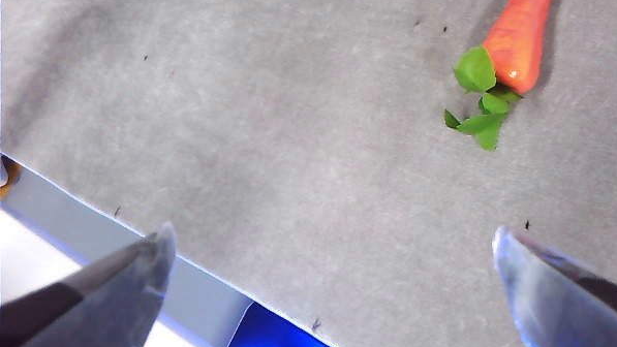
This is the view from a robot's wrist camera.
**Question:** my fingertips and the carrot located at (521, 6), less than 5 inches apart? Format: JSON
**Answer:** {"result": false}

